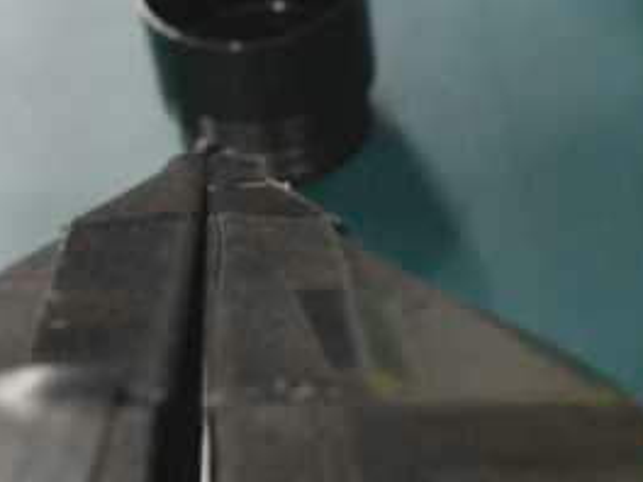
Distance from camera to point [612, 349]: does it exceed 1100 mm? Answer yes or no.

No

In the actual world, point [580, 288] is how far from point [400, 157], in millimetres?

79

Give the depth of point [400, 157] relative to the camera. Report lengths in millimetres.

497

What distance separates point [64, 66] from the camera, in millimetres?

548

